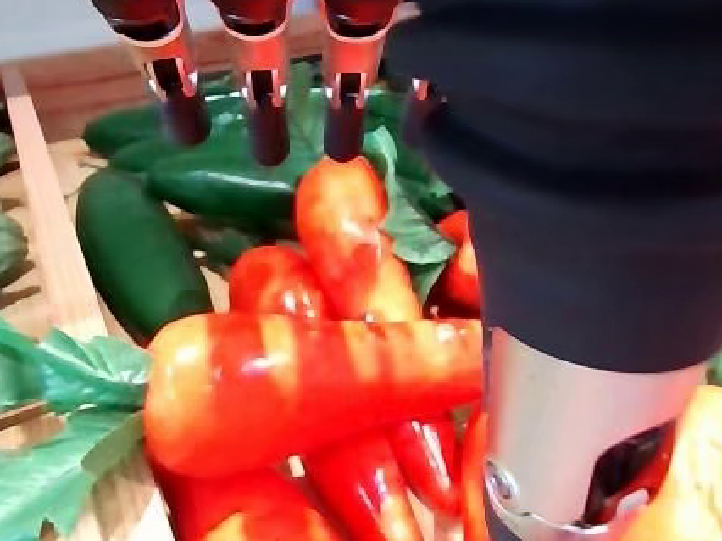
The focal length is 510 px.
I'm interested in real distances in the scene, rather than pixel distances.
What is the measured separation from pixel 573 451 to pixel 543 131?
43 millimetres

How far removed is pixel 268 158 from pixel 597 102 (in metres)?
0.153

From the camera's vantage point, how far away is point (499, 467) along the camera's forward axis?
79mm

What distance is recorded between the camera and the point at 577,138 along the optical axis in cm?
5.2

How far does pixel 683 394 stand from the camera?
0.217 ft

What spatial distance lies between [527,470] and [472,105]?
0.052 metres

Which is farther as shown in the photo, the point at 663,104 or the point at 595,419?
the point at 595,419

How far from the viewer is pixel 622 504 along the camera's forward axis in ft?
0.258

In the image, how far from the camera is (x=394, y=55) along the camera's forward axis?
0.065 m

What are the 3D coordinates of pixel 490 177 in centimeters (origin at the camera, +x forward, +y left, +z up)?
(5.9, -1.4, 1.0)

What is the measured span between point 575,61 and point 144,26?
99 millimetres

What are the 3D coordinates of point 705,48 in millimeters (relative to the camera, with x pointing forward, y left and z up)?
(44, -28, 18)

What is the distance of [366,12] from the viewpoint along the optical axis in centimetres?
11.5

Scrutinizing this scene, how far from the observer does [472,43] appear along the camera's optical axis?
0.052m

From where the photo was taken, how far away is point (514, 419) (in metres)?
0.074
